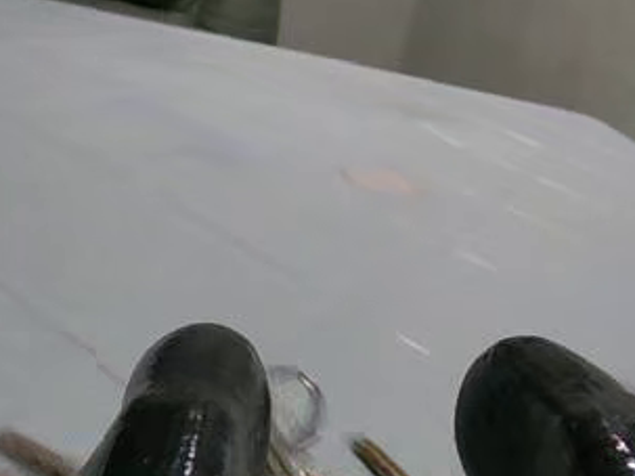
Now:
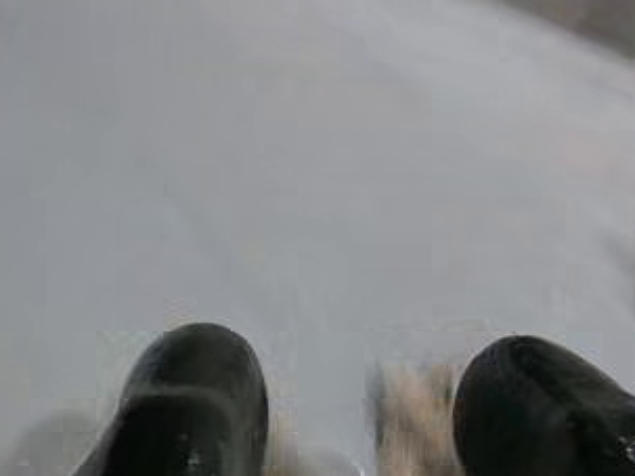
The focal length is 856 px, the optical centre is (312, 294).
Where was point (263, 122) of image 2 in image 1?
[75, 207]
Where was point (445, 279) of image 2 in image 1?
[252, 312]
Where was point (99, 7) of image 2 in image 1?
out of view
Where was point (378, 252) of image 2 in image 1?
[189, 300]
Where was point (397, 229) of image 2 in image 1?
[206, 277]
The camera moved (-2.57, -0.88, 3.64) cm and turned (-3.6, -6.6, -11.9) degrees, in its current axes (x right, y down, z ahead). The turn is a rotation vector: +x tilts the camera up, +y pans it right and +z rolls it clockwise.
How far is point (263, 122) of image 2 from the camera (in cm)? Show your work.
Same point in image 1: (75, 207)
Lens distortion: small
Without the rotation = (75, 207) rotated by (3.6, 6.6, 11.9) degrees = (204, 119)
Disparity in x = 204 − 263 = -59 px
Pixels from centre = 204 − 312 = -108 px
Depth = (focal length × move right − pixels from centre × move ahead) / disparity = (856 × (-2.57) − (-108) × 3.64) / (-59) = (-2199.92 − (-393.12)) / (-59) = -1806.8 / (-59) = 30.6 cm
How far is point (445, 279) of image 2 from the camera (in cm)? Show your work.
Same point in image 1: (252, 312)
Lens distortion: small
Without the rotation = (252, 312) rotated by (3.6, 6.6, 11.9) degrees = (353, 256)
Disparity in x = 353 − 445 = -92 px
Pixels from centre = 353 − 312 = 41 px
Depth = (focal length × move right − pixels from centre × move ahead) / disparity = (856 × (-2.57) − 41 × 3.64) / (-92) = (-2199.92 − 149.24) / (-92) = -2349.16 / (-92) = 25.5 cm
